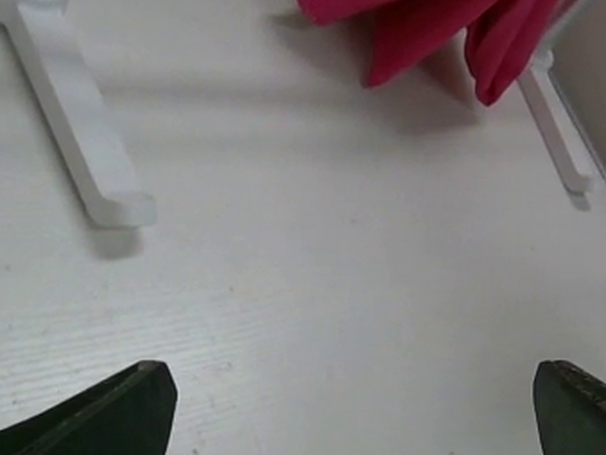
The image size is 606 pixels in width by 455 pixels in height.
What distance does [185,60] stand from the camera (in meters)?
0.53

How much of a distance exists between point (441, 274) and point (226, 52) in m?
0.24

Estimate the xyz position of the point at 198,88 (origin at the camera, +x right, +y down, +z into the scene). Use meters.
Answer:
(-0.073, -0.097, 0.519)

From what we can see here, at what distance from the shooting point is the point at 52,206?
41.4cm

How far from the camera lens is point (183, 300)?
422 millimetres

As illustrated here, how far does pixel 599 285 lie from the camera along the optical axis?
0.64m

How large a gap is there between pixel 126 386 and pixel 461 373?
406 millimetres

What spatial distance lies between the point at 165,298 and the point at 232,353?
0.05 meters

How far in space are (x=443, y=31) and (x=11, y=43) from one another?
31.7cm

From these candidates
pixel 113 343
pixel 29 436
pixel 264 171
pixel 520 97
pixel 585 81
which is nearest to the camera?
pixel 29 436

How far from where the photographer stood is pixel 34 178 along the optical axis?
1.373 ft

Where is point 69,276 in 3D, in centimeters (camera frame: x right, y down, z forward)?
(-12.6, 2.8, 39.6)

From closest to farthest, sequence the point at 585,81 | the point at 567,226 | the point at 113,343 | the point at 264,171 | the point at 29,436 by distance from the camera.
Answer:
1. the point at 29,436
2. the point at 113,343
3. the point at 264,171
4. the point at 567,226
5. the point at 585,81

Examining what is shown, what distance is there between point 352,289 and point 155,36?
22.8cm

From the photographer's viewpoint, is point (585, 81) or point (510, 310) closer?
point (510, 310)

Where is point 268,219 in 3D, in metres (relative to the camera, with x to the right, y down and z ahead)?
(-0.023, -0.005, 0.486)

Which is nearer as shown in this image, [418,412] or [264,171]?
[418,412]

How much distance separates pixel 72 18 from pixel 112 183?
145mm

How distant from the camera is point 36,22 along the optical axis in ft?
1.48

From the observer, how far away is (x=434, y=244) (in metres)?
0.56

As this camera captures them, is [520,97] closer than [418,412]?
No

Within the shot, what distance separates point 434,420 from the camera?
1.516 feet

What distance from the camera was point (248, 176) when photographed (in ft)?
1.64
